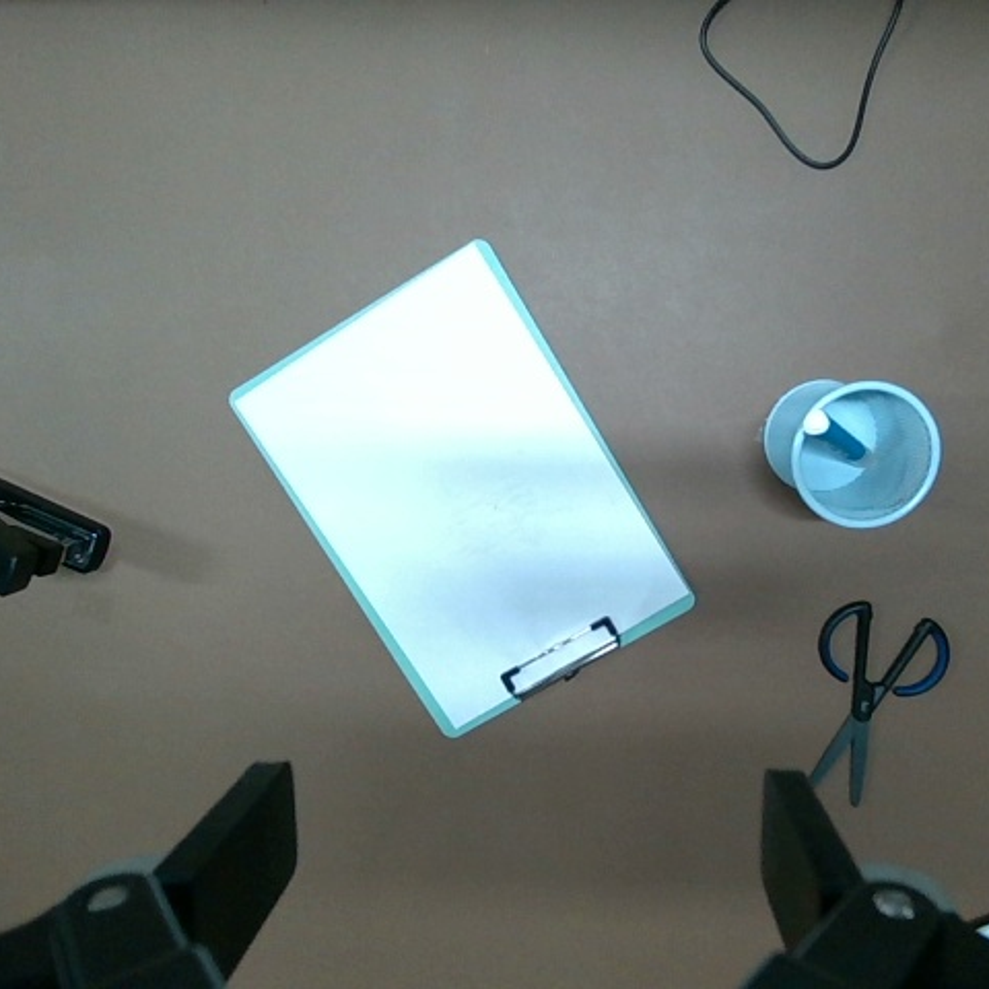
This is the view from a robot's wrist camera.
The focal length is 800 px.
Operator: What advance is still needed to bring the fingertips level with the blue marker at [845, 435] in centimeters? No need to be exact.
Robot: 35 centimetres
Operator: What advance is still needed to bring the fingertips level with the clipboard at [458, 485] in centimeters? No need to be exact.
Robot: 43 centimetres
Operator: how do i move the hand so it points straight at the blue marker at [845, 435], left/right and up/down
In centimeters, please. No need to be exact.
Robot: 18 centimetres to the right, 6 centimetres up
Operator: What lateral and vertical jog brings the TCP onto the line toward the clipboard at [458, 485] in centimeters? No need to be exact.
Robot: 8 centimetres to the left, 2 centimetres up
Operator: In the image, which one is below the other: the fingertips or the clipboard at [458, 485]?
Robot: the fingertips
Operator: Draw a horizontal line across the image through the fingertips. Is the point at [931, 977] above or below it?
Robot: below
